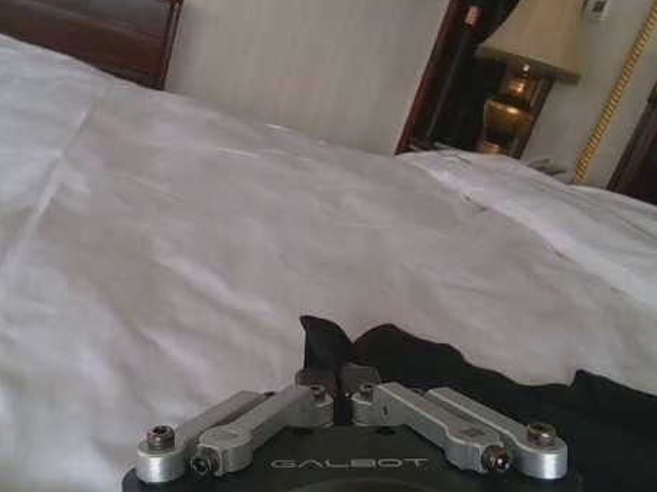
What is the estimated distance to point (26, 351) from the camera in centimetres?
29.4

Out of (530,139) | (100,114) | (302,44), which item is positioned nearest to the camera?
(100,114)

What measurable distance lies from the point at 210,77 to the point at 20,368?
125.33 inches

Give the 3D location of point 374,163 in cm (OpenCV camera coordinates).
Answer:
(11.1, -19.9, 138.4)

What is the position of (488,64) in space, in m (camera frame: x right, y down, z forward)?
(0.977, -1.113, 3.521)

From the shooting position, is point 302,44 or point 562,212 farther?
point 302,44

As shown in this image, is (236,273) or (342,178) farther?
(342,178)

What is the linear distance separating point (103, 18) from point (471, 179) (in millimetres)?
1984

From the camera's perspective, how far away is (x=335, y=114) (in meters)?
3.577

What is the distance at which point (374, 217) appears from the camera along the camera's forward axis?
0.805 meters

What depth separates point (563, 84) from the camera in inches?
99.11

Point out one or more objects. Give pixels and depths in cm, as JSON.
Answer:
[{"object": "black T-shirt", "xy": [646, 455], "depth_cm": 41.1}]

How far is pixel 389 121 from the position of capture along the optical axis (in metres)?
3.706

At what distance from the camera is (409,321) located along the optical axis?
0.520 metres

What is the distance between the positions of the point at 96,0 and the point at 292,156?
1.974 m

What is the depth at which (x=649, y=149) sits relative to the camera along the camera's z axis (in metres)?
2.033

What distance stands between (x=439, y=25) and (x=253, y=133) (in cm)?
277.9

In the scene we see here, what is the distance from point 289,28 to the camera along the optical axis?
10.778 feet
